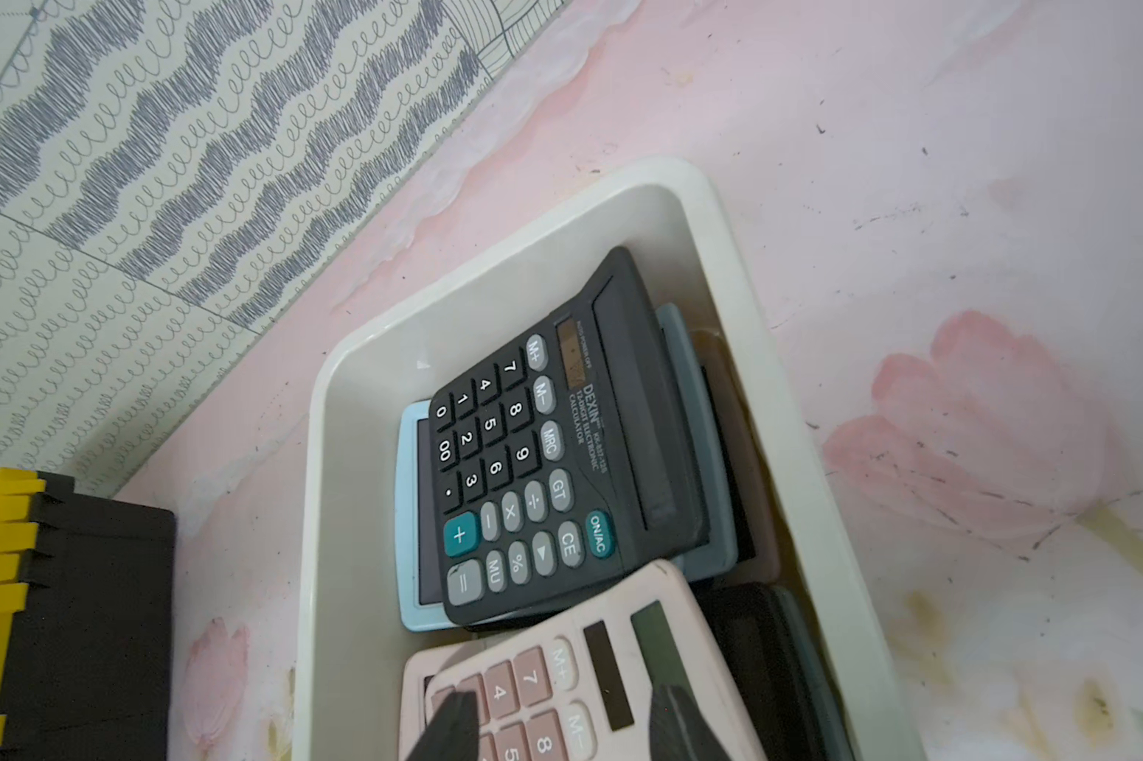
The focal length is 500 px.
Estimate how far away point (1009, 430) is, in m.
0.229
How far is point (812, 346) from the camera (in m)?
0.283
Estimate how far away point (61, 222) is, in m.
0.474
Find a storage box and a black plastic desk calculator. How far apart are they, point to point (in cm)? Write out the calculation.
Storage box: pixel (349, 613), depth ≈ 22.9 cm
Black plastic desk calculator: pixel (551, 451), depth ≈ 21.4 cm
Gap in the image plane ≈ 11.7 cm
Depth gap = 22.9 - 21.4 = 1.5 cm
Straight-line distance = sqrt(gap in the image plane^2 + depth gap^2) = sqrt(11.7^2 + 1.5^2) = 11.8 cm
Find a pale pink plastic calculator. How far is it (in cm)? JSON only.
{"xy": [548, 756], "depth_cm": 18.5}
